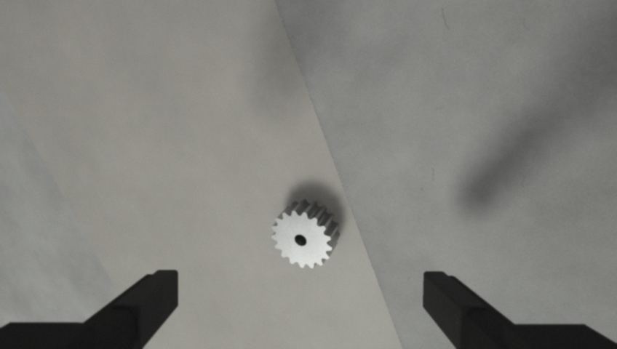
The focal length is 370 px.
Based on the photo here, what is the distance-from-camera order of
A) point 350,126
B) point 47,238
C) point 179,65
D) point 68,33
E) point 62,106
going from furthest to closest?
point 47,238 > point 62,106 > point 68,33 > point 179,65 > point 350,126

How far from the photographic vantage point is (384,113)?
0.556ft

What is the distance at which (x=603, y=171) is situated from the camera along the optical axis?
0.145 m

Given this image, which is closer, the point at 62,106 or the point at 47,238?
the point at 62,106

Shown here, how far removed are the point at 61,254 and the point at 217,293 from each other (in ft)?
0.528

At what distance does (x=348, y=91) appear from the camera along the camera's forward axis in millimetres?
172

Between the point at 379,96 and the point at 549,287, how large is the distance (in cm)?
11.7

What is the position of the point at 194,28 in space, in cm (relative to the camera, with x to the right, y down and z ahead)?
(-5.8, -7.4, 19.0)

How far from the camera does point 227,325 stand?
269mm

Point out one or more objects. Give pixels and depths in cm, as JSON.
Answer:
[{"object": "gear", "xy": [308, 226], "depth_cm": 19.1}]

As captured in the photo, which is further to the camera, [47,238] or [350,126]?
[47,238]

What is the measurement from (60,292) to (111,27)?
0.864 feet

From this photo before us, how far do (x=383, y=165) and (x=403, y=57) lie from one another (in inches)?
1.97

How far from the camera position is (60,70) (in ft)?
0.779

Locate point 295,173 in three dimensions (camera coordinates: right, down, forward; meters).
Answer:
(-0.007, -0.001, 0.199)

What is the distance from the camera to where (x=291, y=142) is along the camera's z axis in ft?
0.634

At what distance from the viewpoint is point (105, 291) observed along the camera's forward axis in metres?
0.315

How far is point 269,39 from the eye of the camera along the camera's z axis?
17.7 centimetres
